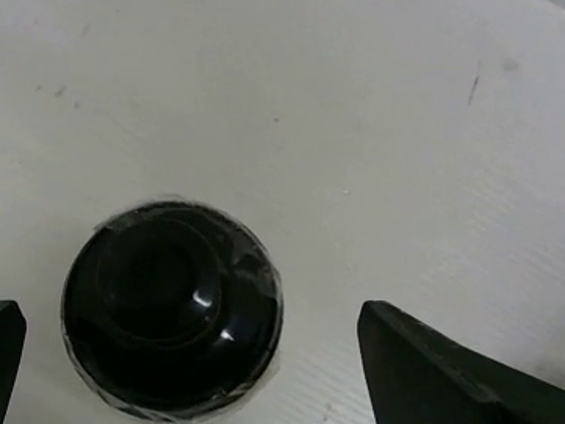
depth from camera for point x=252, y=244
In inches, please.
6.3 inches.
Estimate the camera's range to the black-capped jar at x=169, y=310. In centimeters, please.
12.0 centimeters.
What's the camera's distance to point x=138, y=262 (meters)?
0.119 meters.
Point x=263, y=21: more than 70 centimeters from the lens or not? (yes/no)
No.
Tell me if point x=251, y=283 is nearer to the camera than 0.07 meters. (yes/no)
No.
